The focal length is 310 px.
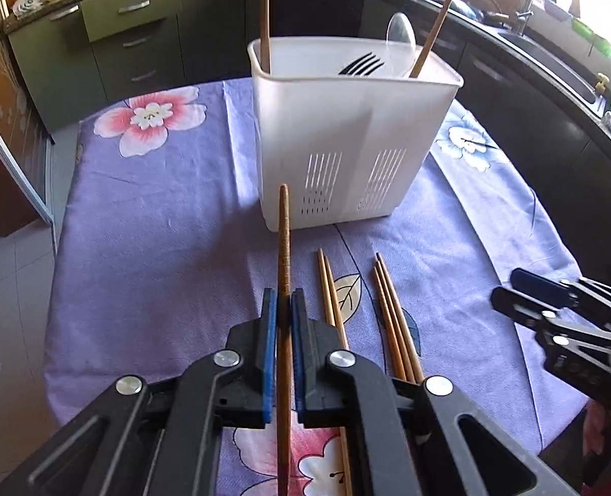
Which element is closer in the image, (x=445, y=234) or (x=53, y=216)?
(x=445, y=234)

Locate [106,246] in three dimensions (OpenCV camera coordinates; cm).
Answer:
(-18.9, 0.2, 25.3)

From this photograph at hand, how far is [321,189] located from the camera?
239 millimetres

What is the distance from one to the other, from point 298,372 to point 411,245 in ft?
0.787

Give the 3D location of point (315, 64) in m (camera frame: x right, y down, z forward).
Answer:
(0.009, -0.130, 0.195)

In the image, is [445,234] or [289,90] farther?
[445,234]

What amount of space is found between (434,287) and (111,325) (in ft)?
0.936

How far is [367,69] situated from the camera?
0.190 meters

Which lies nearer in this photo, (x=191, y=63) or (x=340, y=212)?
(x=340, y=212)

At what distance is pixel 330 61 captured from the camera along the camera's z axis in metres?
0.195

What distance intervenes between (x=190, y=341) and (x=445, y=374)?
20.9cm

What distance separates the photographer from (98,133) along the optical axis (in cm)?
33.5

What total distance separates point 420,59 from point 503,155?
0.938ft

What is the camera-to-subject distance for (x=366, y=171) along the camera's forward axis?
0.759 ft

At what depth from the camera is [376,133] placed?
19.8 cm

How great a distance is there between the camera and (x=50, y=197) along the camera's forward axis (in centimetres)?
106.5

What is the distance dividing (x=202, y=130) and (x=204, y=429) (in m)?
0.360

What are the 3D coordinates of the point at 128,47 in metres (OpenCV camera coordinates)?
(-0.874, -0.991, 1.121)

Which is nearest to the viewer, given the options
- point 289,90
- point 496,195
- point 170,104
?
point 289,90

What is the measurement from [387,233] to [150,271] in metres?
0.222

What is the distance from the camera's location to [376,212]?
290mm

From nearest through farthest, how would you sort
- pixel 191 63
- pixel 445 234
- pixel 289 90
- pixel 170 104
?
pixel 289 90, pixel 445 234, pixel 170 104, pixel 191 63

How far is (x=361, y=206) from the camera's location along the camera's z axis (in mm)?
275
